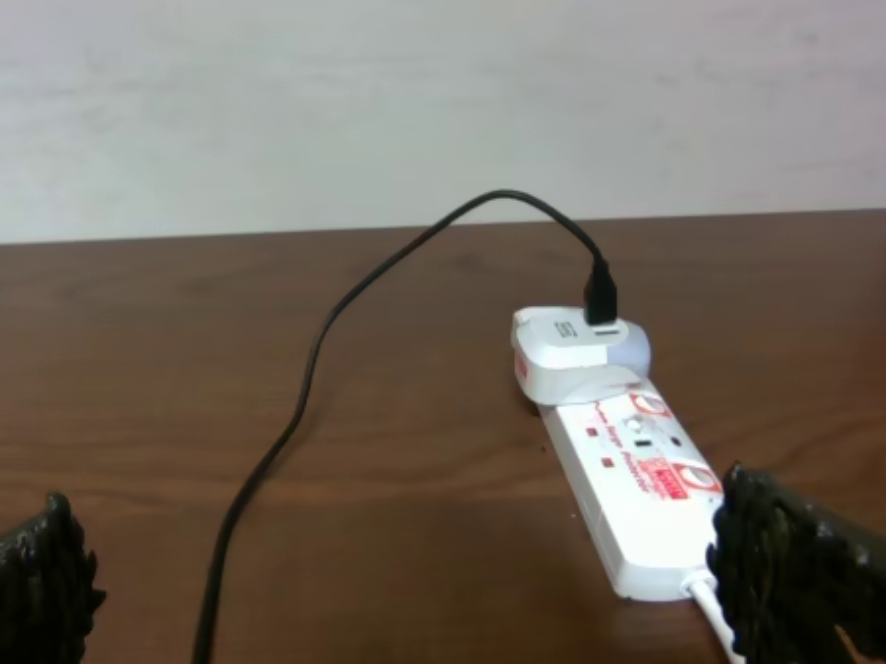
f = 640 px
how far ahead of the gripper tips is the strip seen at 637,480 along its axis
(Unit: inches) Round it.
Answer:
Approx. 7 inches.
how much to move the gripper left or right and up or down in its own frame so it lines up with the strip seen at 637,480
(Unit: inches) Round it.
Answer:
Right 5 inches; down 5 inches.
